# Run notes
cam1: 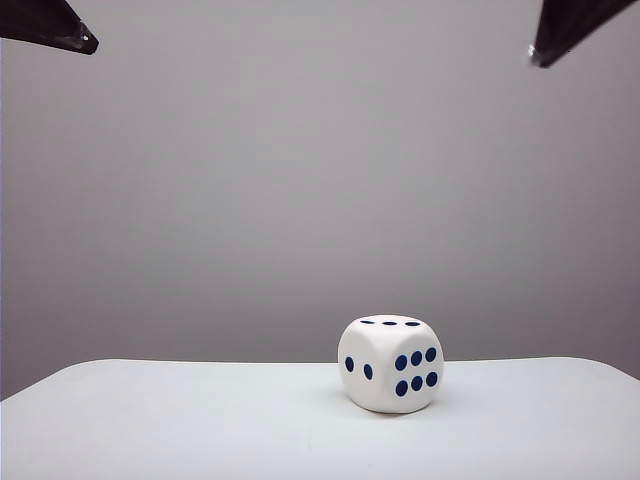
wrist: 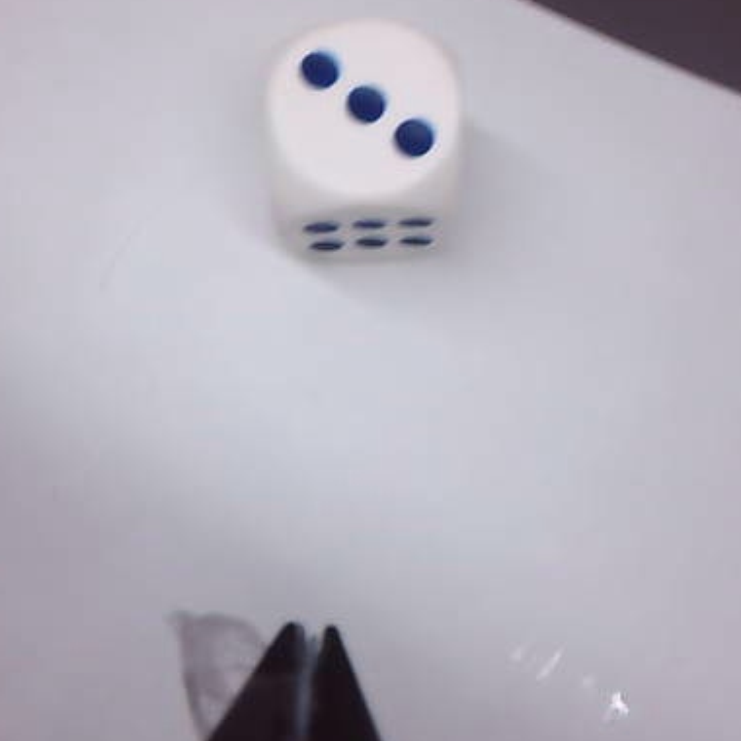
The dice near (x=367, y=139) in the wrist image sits 36 centimeters from the camera.
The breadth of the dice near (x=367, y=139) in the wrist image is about 8 centimeters.
